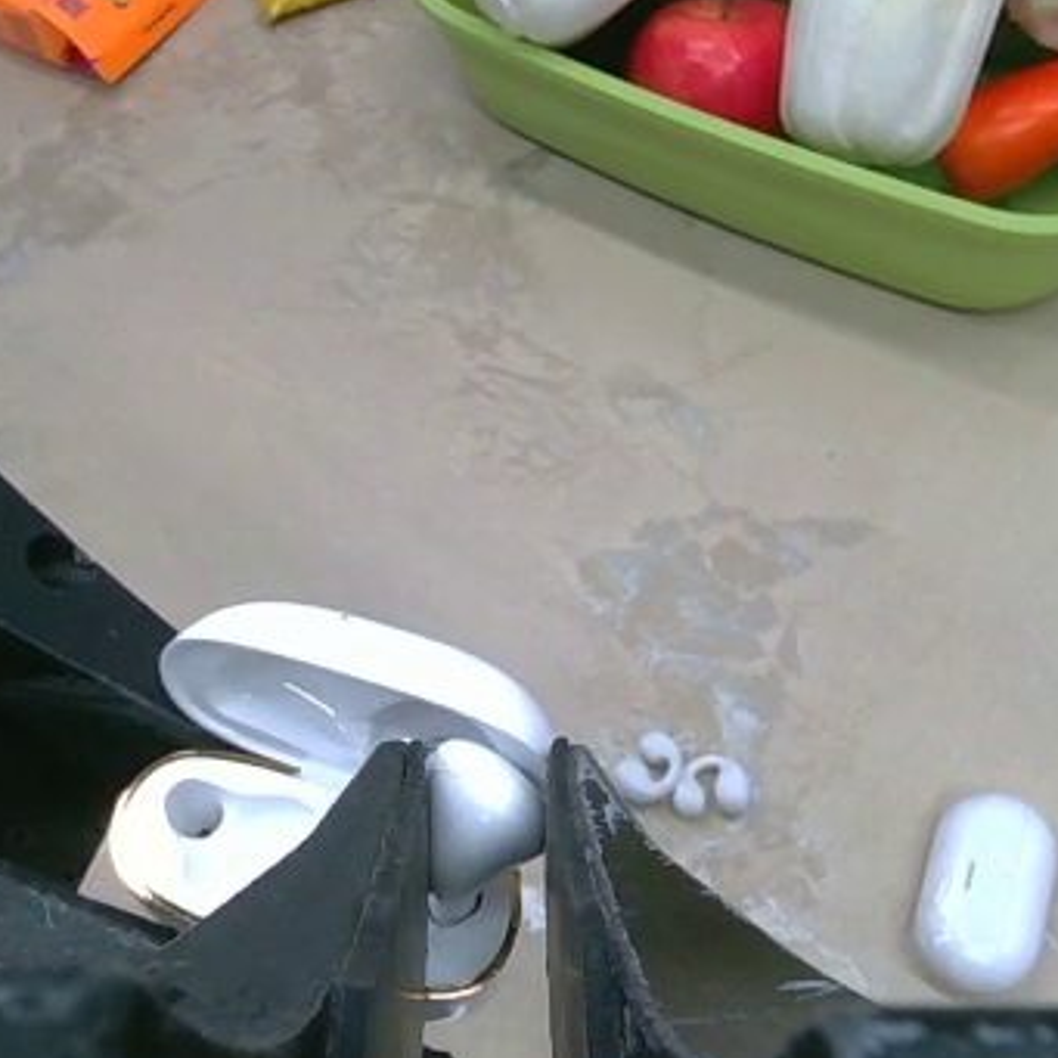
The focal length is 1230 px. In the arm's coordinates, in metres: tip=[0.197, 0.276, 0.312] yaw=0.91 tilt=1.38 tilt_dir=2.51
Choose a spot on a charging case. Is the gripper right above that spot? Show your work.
Charging case: at (305, 684)
Going straight down, the gripper lands at: (487, 770)
Offset right in the picture ≈ -0.022 m
Offset up in the picture ≈ 0.010 m
Picture right, in the arm's axes = (cos(yaw), sin(yaw)) = (cos(0.91), sin(0.91)) = (0.614, 0.790)
Picture up, in the arm's axes = (-sin(yaw), cos(yaw)) = (-0.790, 0.614)
Move = offset right × picture right + offset up × picture up = -0.022 × (0.614, 0.790) + 0.010 × (-0.790, 0.614) = (-0.021, -0.011) m
New position = tip + move = (0.197, 0.276) + (-0.021, -0.011) = (0.176, 0.265) m
Length of the move = √((-0.021)² + (-0.011)²) = 0.024 m
Lined up (within 0.02 m)? 0.024 ≥ 0.02, so no
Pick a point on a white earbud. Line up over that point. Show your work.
White earbud: at (650, 774)
Going straight down, the gripper lands at: (487, 770)
Offset right in the picture ≈ 0.019 m
Offset up in the picture ≈ 0.109 m
Picture right, in the arm's axes = (cos(yaw), sin(yaw)) = (cos(0.91), sin(0.91)) = (0.614, 0.790)
Picture up, in the arm's axes = (-sin(yaw), cos(yaw)) = (-0.790, 0.614)
Move = offset right × picture right + offset up × picture up = 0.019 × (0.614, 0.790) + 0.109 × (-0.790, 0.614) = (-0.074, 0.082) m
New position = tip + move = (0.197, 0.276) + (-0.074, 0.082) = (0.123, 0.358) m
Length of the move = √((-0.074)² + 0.082²) = 0.110 m
Lined up already (within 0.02 m)? 0.110 ≥ 0.02, so no
